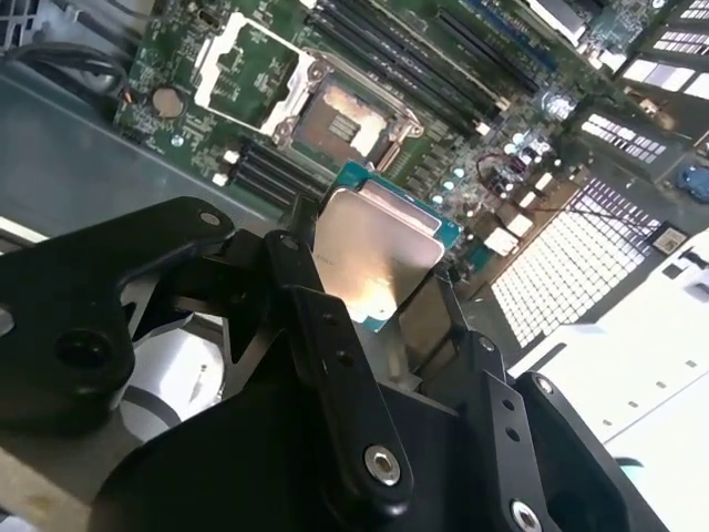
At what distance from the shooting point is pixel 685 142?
0.764 feet

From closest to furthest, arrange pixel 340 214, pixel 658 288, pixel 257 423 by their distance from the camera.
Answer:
pixel 257 423
pixel 340 214
pixel 658 288

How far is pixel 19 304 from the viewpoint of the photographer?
0.062 m

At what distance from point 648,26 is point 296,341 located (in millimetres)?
345

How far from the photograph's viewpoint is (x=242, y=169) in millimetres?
332

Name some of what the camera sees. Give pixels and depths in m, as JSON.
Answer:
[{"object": "cpu", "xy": [372, 259], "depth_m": 0.142}]

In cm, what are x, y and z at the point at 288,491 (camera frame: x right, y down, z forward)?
(-0.9, 3.2, 6.1)

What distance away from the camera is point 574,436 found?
9.6cm

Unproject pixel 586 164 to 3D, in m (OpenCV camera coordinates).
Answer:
(0.167, -0.072, 0.312)

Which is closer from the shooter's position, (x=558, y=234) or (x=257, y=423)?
(x=257, y=423)

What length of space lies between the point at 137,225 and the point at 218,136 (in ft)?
0.836

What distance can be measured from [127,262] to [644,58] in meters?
0.346

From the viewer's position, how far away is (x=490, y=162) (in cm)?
33.9

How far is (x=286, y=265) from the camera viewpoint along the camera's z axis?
0.329 feet

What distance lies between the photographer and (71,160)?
11.65 inches

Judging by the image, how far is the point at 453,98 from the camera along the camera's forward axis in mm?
310

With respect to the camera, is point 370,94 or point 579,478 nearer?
point 579,478

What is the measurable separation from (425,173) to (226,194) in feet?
0.510
